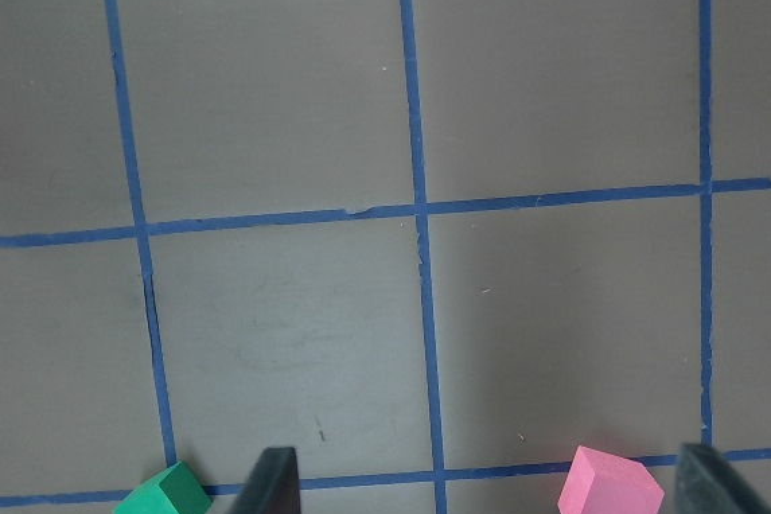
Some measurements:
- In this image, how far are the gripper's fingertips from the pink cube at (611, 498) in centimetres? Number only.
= 37.5
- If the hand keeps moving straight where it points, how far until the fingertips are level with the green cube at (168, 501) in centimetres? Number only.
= 31.9
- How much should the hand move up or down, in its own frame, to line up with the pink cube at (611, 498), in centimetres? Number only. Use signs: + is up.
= -18.0
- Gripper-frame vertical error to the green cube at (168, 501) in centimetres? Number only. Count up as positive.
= -19.3
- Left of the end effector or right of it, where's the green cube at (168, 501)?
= left
